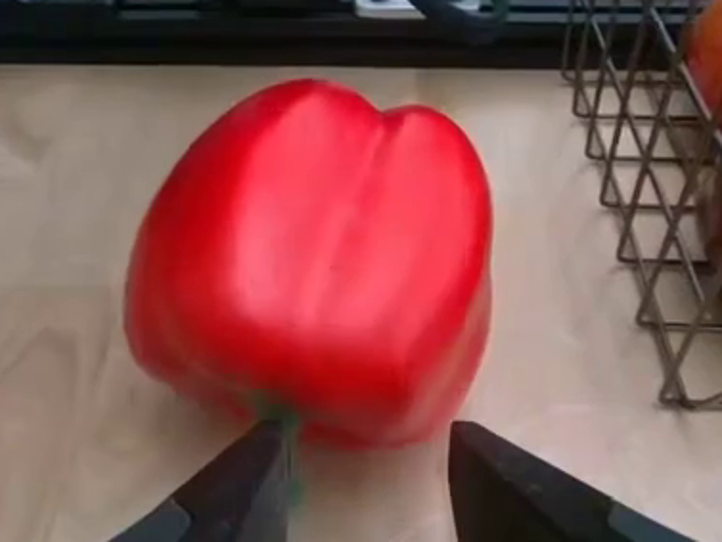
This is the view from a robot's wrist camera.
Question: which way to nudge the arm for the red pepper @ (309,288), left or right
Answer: Left!

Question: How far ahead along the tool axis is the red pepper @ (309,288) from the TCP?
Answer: Looks like 0.010 m.

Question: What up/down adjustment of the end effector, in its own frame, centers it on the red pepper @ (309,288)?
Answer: Go 0.025 m up.

